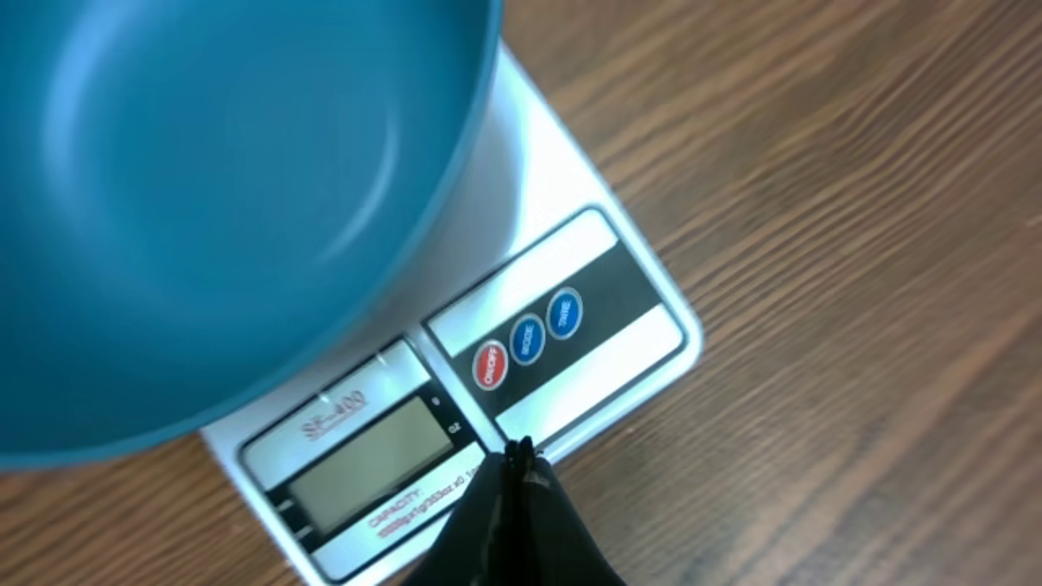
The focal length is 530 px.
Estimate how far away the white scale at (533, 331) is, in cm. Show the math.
Real span ≈ 15.2 cm
Edge pixels: (228, 474), (611, 195)
Span in the image = √((611 - 228)² + (474 - 195)²) = 474 px
Distance from the camera = focal length × real span / span in the image = 530 × 15.2 / 474 = 17.0 cm
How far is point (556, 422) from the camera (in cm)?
17.0
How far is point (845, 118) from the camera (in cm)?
18.8
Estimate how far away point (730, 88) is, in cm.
19.1
